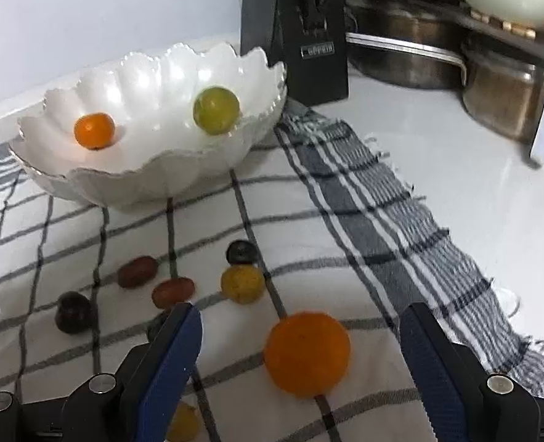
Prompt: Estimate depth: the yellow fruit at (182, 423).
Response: ~6.6 inches

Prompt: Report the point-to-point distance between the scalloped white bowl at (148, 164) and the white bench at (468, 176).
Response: ~10.9 inches

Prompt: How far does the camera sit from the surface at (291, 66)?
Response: ~15.6 inches

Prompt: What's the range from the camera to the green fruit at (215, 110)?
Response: ~14.1 inches

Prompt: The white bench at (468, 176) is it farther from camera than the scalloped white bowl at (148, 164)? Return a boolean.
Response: True

